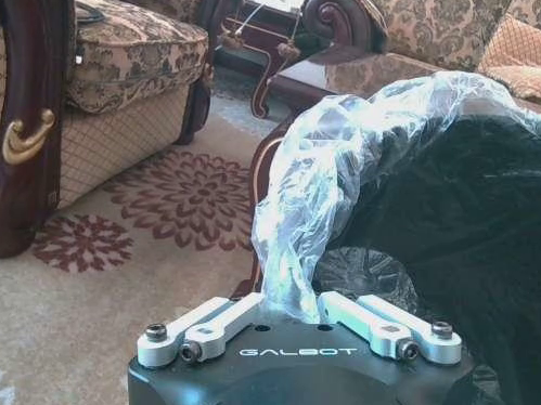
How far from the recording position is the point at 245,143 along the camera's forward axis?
177.2 centimetres

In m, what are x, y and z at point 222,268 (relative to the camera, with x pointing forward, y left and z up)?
(1.034, 0.115, -0.158)

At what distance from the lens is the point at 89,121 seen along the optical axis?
0.942 metres

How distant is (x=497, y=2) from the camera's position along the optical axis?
209.9cm

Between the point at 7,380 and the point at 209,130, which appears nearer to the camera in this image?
the point at 7,380

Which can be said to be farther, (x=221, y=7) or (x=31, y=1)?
(x=221, y=7)

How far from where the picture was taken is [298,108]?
67.8cm

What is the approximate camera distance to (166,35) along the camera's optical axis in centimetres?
103.4

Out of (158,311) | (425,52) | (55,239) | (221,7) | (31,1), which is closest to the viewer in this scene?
(31,1)

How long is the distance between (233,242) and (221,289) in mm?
196

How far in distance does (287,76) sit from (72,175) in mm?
581

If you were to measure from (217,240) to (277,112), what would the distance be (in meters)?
1.259

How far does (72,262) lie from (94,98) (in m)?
0.354

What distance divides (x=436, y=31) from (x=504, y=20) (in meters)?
0.320

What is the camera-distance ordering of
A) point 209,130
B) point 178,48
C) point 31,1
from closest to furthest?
point 31,1, point 178,48, point 209,130

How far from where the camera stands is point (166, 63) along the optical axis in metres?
1.036

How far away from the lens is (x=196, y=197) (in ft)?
4.228

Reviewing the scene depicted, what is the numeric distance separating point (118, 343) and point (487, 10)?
89.12 inches

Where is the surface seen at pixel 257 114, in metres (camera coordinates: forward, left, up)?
(2.141, 0.066, 0.445)

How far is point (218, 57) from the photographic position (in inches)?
110.18

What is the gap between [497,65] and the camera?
79.47 inches

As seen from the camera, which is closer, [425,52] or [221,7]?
[221,7]

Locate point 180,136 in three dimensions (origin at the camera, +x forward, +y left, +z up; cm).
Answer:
(152.6, 32.4, 23.6)
